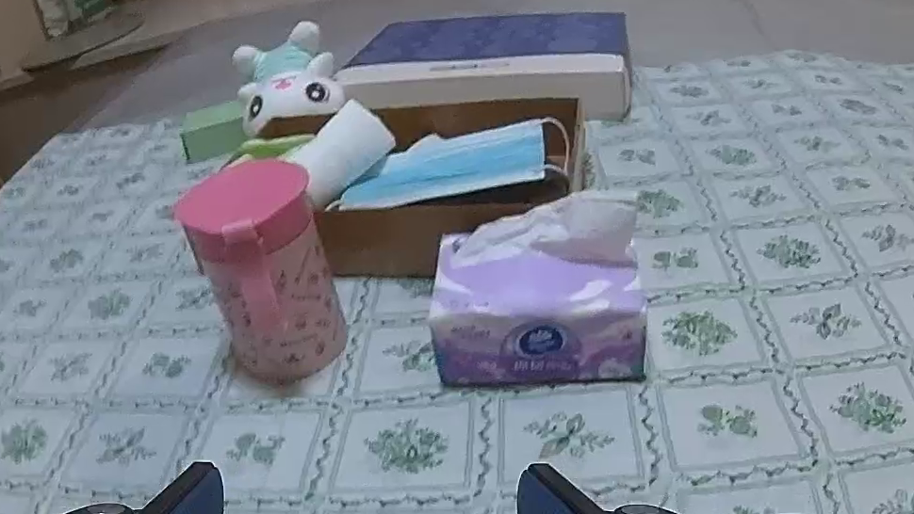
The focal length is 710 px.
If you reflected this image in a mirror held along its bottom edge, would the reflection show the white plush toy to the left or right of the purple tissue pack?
Left.

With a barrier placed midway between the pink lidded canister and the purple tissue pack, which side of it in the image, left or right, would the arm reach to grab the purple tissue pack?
Right.

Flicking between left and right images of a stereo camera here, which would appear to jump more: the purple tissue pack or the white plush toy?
The purple tissue pack.

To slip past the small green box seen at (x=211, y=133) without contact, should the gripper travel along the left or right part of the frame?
Right.

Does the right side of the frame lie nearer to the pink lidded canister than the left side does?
No.

